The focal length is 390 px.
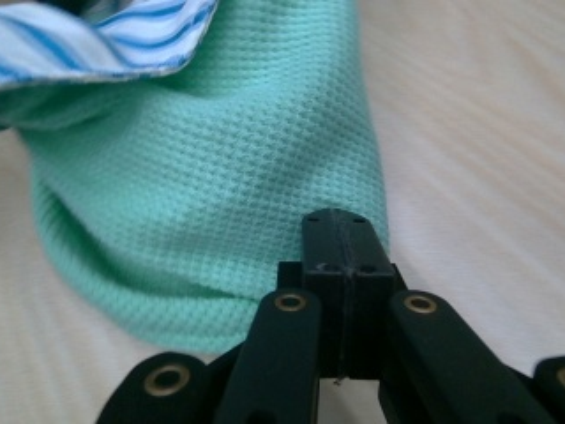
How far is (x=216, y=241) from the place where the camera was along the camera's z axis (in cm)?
9.0

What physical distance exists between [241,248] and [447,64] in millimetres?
112

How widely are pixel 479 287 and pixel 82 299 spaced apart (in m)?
0.12

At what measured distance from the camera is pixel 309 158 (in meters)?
0.09

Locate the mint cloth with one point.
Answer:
[212, 177]

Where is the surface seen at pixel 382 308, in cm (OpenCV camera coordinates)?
(1.9, 1.8, 7.2)

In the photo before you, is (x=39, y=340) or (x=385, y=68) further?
(x=385, y=68)

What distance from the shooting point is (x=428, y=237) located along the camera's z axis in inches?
4.64

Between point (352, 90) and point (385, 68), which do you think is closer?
point (352, 90)

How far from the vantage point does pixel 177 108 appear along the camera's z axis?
0.283 ft

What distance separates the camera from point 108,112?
0.296 feet

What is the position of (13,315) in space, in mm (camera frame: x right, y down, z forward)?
(-85, 33, 124)

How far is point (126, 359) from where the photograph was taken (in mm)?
103

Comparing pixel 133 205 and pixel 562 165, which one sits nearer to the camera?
pixel 133 205

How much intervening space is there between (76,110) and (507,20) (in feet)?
0.53

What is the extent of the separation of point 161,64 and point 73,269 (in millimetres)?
56

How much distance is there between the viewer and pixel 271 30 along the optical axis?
93 mm

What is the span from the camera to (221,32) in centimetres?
9.4
